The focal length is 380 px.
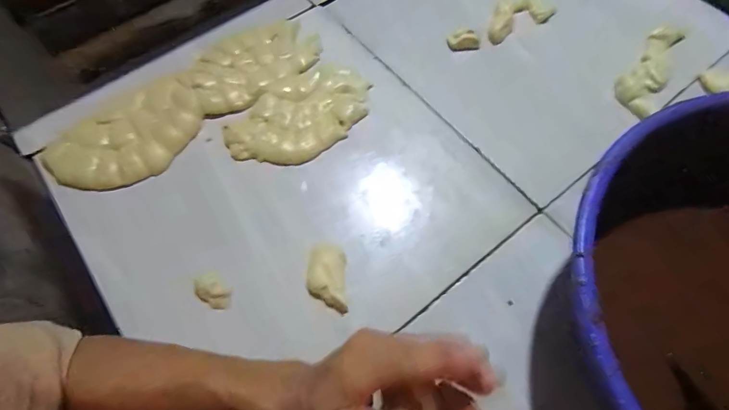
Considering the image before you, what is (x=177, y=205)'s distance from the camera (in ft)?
2.119

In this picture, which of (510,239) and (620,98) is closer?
(510,239)

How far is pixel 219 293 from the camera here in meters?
0.454

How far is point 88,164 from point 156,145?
9.0 centimetres

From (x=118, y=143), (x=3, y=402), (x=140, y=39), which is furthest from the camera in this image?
(x=140, y=39)

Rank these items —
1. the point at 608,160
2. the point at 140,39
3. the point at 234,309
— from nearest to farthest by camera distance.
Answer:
the point at 608,160, the point at 140,39, the point at 234,309

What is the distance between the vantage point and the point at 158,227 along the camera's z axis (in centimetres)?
65.1

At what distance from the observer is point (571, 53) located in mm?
652

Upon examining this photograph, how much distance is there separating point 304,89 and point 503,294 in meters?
0.404

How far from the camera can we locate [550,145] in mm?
679

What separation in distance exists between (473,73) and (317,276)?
0.438 meters

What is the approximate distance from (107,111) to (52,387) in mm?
412

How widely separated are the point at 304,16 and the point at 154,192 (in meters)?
0.390

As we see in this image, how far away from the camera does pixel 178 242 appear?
67.5 centimetres

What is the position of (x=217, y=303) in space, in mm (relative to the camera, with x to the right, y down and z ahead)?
(-175, 117, 456)

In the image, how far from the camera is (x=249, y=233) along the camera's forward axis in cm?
70.6

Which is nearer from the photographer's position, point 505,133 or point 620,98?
point 620,98

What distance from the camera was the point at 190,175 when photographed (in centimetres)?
62.5

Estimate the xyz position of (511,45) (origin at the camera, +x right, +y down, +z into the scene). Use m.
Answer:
(0.245, -0.264, 0.639)

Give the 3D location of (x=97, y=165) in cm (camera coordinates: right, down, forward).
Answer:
(-37.0, -5.4, 53.2)

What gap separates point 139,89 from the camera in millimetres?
575

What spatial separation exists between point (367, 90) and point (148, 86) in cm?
32.7

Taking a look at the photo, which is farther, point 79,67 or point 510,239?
point 79,67
